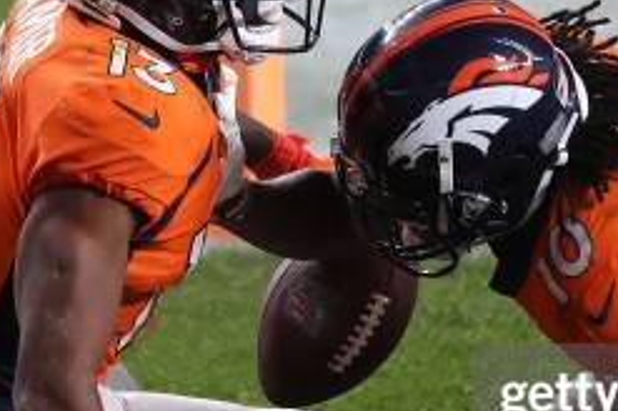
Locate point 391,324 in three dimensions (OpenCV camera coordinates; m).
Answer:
(0.11, 0.16, 7.56)

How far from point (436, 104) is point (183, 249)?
495 millimetres

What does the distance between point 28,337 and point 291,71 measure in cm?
636

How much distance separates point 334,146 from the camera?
682 centimetres

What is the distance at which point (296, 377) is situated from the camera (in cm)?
766

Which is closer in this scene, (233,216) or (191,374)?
(233,216)

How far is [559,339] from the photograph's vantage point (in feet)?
22.0

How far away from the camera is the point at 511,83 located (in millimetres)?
6391

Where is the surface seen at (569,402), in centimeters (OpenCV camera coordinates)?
(34, 26, 728)

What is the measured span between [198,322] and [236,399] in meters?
0.92

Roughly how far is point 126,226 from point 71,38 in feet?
1.27

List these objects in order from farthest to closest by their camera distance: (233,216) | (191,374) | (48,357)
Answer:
(191,374), (233,216), (48,357)

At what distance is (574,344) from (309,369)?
1058mm

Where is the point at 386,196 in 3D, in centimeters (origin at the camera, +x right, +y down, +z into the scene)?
(9, -1, 653)

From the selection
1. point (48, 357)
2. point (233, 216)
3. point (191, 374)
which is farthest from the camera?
point (191, 374)

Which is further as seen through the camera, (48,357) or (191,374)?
(191,374)

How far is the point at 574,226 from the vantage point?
6.48 meters

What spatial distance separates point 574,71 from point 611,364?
37 centimetres

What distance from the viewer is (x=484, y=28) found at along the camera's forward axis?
6.49 meters

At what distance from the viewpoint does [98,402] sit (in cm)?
636

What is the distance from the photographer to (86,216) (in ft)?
21.0

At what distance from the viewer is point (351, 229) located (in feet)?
24.7

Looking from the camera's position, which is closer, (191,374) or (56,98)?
(56,98)
